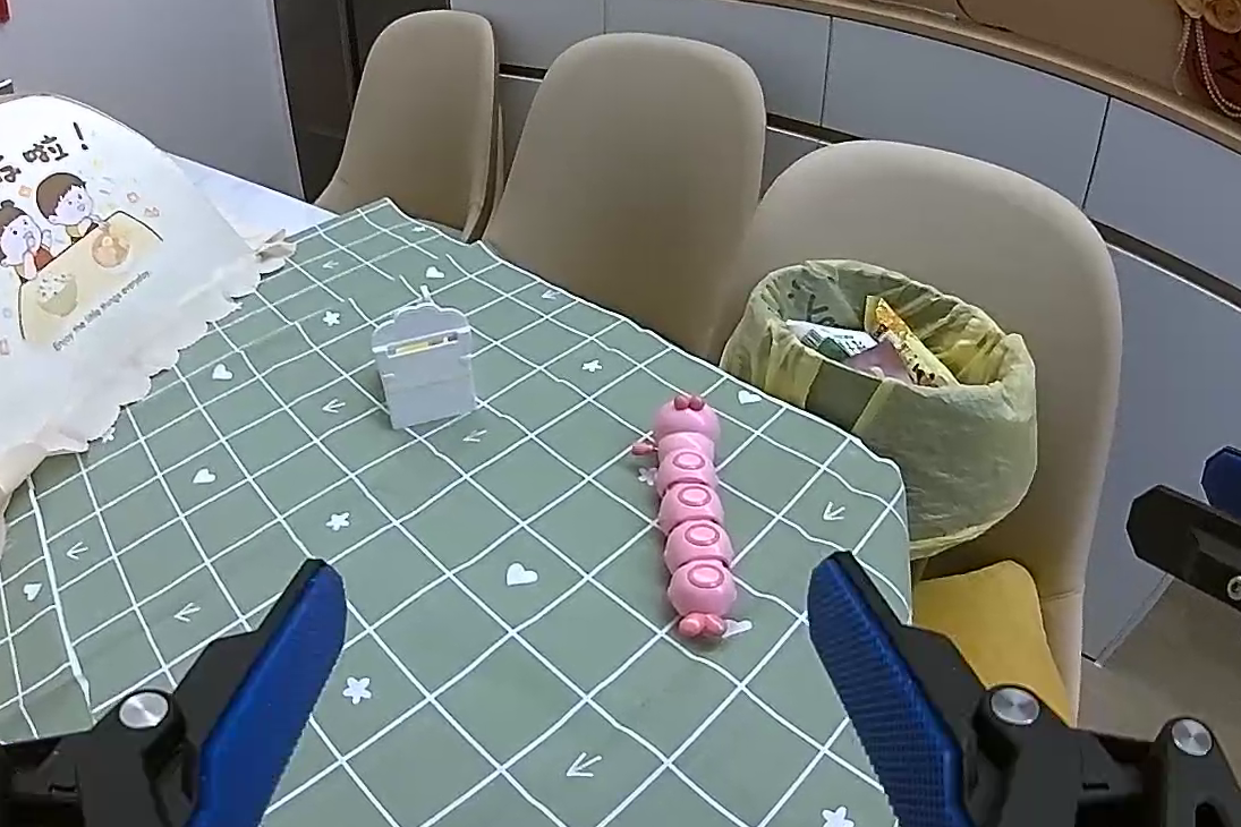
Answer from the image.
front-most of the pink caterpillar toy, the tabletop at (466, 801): the tabletop
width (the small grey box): 5.9 centimeters
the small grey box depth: 41.4 centimeters
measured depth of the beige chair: 54.2 centimeters
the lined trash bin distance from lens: 39.5 centimeters
